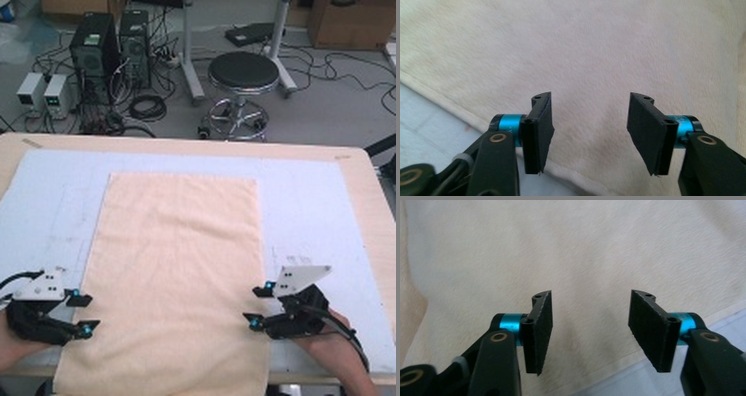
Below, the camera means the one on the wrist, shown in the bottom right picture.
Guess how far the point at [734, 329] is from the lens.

12.5 cm

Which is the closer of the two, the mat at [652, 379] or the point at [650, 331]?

The point at [650, 331]

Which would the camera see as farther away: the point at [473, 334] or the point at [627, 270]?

The point at [627, 270]

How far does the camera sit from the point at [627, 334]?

12.7 cm

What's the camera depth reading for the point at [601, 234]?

17.3 cm

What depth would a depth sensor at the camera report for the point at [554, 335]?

13.2 cm

